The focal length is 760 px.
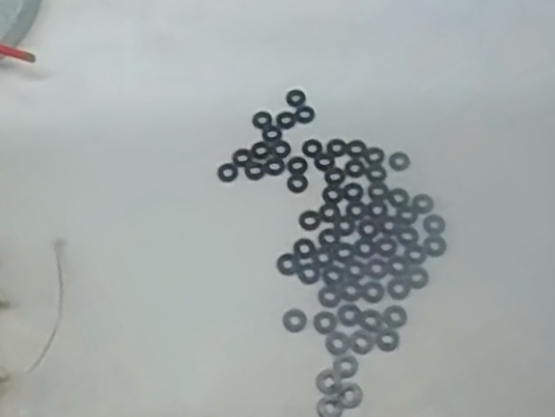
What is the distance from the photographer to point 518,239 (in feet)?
1.188

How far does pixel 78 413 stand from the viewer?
34.0 centimetres

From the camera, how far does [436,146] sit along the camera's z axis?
1.267ft

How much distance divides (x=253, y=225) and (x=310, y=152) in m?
0.049

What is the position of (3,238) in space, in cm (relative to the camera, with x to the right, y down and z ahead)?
(-13.3, 1.4, 37.7)

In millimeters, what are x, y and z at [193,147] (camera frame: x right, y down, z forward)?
(-43, -32, 395)

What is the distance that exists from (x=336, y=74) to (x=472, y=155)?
3.39 inches

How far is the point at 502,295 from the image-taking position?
349 millimetres

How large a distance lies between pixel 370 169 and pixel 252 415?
0.433ft

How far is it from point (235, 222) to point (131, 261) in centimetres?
5.3

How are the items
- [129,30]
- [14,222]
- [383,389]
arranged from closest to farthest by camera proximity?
1. [383,389]
2. [14,222]
3. [129,30]

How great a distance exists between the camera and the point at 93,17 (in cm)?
44.1

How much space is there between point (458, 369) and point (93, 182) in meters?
0.200

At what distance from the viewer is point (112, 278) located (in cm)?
36.9

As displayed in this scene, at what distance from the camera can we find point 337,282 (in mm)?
358

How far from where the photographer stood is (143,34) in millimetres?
433

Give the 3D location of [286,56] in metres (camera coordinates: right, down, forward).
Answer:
(0.005, -0.085, 0.418)

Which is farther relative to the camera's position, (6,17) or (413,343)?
(6,17)

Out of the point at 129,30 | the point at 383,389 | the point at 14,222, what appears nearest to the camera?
the point at 383,389

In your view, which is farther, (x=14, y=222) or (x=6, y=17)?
(x=6, y=17)

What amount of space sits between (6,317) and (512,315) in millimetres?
233

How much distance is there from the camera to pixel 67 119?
0.407 metres

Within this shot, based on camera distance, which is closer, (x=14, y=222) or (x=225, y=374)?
(x=225, y=374)
